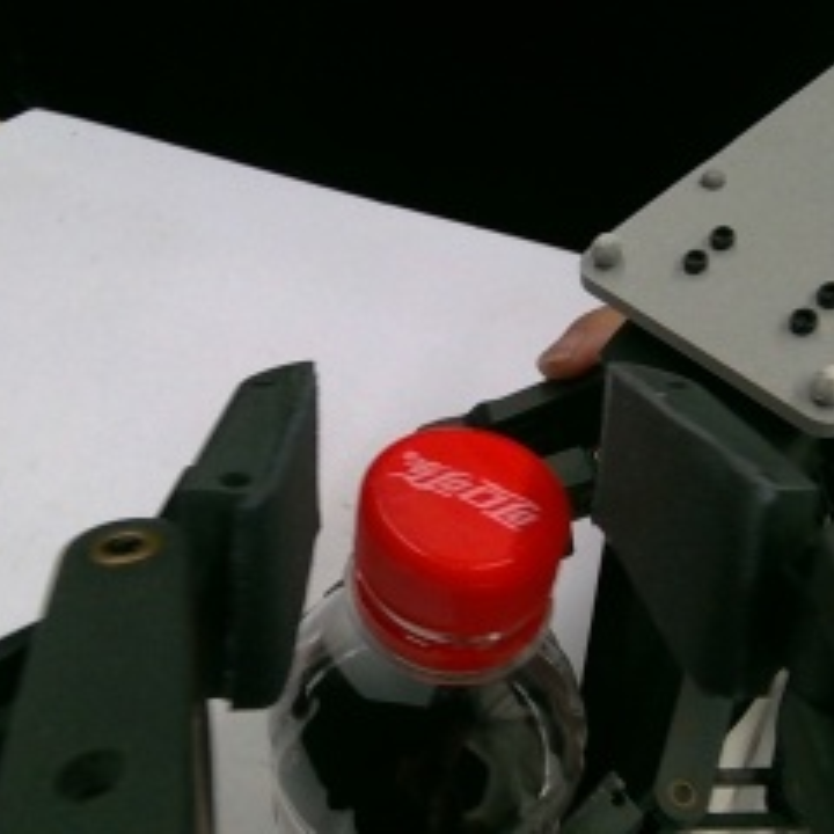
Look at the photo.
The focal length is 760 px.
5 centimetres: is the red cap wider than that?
no
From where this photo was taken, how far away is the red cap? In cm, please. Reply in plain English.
Approximately 10.4 centimetres.
